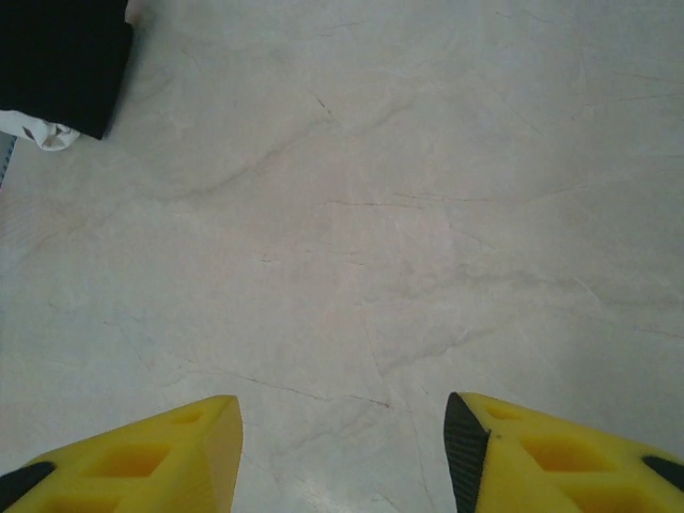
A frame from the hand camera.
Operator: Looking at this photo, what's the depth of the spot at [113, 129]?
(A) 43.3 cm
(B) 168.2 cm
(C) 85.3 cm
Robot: A
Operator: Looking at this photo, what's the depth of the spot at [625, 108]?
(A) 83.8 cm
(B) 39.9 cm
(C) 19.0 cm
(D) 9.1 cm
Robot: C
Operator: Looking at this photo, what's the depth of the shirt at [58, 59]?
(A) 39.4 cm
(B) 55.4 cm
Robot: A
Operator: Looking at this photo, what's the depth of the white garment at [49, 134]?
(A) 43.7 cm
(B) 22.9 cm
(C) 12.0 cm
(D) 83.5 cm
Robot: A
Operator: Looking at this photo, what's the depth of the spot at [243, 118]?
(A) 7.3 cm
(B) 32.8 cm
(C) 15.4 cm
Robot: B
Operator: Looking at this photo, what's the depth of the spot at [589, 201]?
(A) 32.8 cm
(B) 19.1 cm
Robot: B
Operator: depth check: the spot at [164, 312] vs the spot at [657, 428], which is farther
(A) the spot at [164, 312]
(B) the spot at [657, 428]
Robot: A
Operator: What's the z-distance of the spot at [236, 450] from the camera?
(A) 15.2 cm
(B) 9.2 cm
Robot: B
